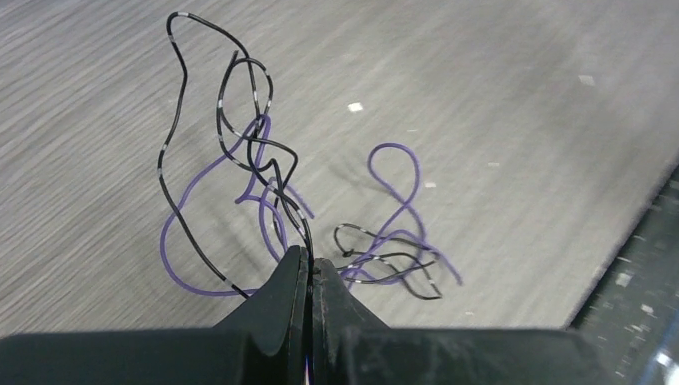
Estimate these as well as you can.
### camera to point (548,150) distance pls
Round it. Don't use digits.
Twelve inches

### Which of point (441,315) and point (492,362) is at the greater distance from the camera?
Point (441,315)

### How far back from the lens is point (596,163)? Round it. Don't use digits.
Twelve inches

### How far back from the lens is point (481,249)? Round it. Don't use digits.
Ten inches

